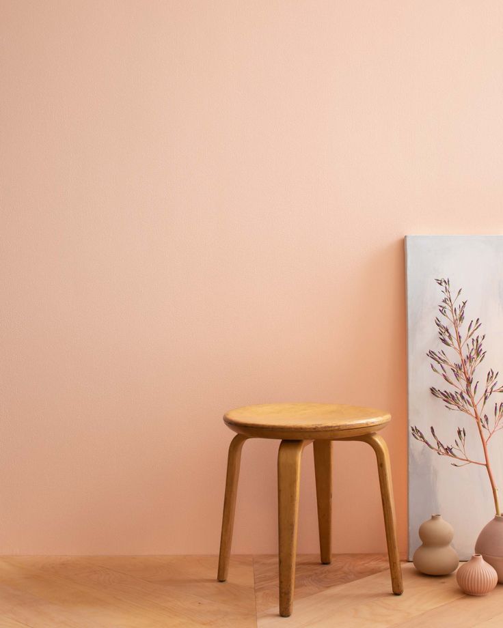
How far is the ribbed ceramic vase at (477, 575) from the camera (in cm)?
161.8
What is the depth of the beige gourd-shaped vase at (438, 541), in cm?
175.2
